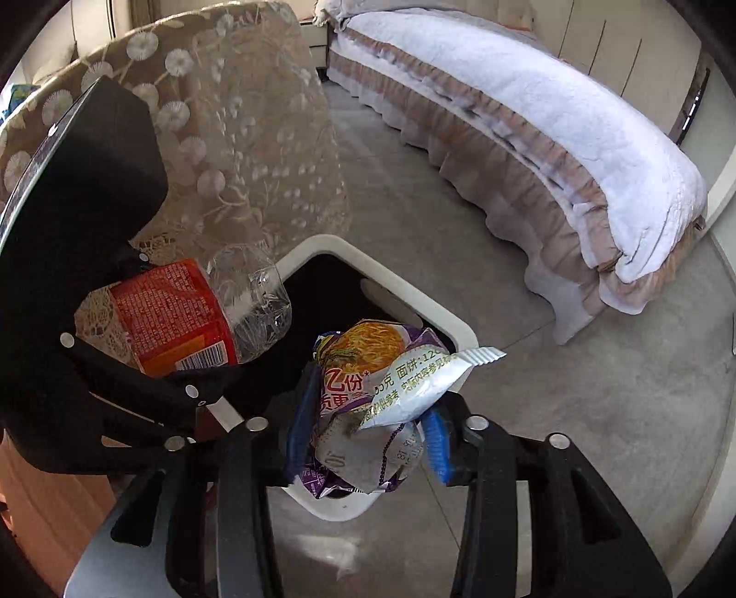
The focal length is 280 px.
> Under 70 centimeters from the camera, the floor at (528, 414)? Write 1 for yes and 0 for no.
1
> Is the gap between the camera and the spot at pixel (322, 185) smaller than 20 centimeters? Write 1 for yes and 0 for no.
0
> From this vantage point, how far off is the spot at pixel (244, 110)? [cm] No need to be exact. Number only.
22
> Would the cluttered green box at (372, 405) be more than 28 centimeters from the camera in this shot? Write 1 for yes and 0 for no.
not in this picture
